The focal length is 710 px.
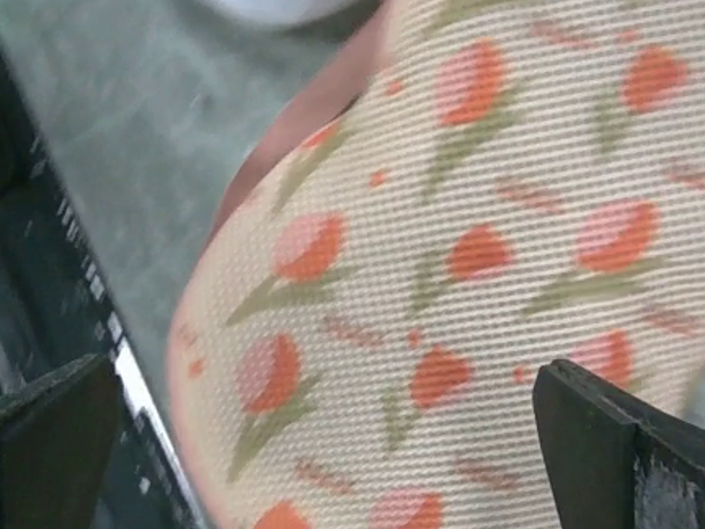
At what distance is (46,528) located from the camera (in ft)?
0.368

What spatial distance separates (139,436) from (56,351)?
6.1cm

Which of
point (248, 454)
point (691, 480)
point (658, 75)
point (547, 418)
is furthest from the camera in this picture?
point (248, 454)

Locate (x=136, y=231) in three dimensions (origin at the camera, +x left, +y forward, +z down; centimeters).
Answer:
(10.3, 33.9, -1.6)

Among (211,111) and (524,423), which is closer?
(524,423)

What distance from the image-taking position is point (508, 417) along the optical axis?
0.238m

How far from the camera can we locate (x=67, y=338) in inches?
13.38

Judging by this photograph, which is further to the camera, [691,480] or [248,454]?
[248,454]

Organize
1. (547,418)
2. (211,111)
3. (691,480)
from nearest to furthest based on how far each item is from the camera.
(691,480), (547,418), (211,111)

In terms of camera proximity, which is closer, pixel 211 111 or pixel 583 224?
pixel 583 224

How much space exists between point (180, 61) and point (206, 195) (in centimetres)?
6.9

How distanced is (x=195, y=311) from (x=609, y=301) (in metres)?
0.143

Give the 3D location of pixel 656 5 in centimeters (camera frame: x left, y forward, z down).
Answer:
(-9.9, 23.2, -8.4)

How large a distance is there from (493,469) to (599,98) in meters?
0.127

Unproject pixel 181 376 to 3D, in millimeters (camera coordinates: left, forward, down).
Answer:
(62, 255, 40)

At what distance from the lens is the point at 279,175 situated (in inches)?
10.28

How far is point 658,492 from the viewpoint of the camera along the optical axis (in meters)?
0.088

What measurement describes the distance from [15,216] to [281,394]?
0.633 ft

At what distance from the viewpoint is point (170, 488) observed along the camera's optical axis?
316 mm

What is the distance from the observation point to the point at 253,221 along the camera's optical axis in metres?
0.259

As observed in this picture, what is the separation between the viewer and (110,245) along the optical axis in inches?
13.49

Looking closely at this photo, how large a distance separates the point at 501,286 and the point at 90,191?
0.215 meters

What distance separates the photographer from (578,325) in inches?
9.14
